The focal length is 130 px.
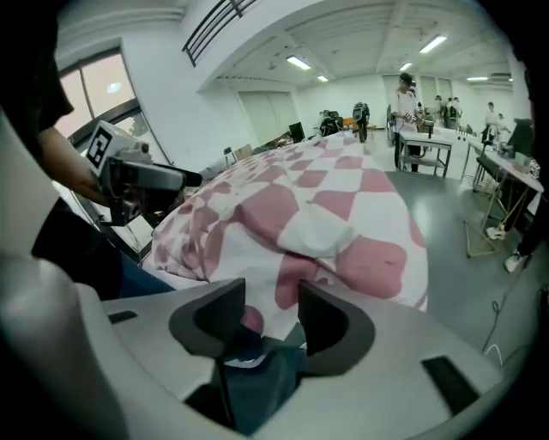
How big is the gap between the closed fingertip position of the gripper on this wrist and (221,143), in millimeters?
3441

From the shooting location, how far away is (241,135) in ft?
10.366

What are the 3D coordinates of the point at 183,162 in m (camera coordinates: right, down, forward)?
(-1.807, -1.073, 2.186)

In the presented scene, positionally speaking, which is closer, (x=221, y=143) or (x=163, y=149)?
(x=163, y=149)

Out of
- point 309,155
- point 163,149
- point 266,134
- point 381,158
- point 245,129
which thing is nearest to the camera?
point 309,155

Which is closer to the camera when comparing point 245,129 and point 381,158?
point 381,158

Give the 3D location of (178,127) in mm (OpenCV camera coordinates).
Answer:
(-1884, -1770, 1942)

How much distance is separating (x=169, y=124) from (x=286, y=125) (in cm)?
456.0

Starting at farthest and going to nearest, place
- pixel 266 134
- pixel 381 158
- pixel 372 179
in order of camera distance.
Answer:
pixel 266 134 > pixel 381 158 > pixel 372 179

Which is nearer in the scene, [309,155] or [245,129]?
[309,155]

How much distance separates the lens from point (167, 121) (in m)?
1.739

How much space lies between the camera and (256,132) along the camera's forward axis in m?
3.741

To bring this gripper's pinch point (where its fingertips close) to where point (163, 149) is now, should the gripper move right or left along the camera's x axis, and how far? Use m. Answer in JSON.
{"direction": "left", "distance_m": 2.143}

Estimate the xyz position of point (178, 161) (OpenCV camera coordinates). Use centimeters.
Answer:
(-186.5, -109.0, 211.5)

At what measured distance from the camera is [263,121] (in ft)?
12.780

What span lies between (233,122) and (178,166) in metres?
1.848

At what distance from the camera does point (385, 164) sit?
83.59 inches

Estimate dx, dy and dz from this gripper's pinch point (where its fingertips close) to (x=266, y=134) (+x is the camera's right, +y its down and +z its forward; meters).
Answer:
(-0.241, -2.911, 3.985)

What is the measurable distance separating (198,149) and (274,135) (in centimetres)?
308.1

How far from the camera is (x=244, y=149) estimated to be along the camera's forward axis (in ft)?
10.743

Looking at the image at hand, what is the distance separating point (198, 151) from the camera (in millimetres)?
2378

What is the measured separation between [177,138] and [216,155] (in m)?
0.924

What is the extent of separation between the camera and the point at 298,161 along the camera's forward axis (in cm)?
39.0

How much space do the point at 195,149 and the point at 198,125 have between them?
0.544 meters

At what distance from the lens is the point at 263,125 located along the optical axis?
12.938ft

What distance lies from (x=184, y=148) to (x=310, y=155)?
284.8cm
